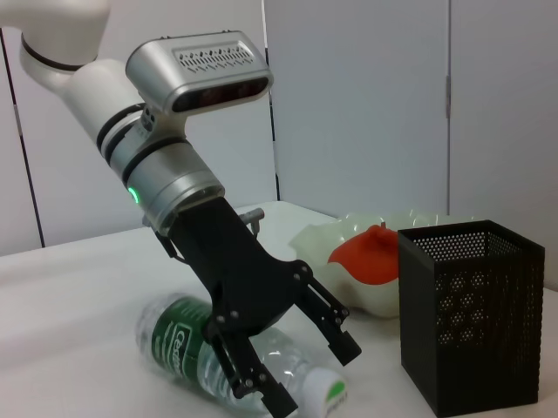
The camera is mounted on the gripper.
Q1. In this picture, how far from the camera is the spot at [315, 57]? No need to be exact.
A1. 80 cm

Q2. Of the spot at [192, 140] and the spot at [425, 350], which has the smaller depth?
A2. the spot at [425, 350]

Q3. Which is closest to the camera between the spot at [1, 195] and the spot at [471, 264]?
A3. the spot at [471, 264]

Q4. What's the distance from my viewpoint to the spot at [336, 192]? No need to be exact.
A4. 83 cm

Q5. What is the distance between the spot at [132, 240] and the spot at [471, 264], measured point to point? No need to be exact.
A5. 58 cm

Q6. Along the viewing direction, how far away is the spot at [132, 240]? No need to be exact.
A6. 80 cm

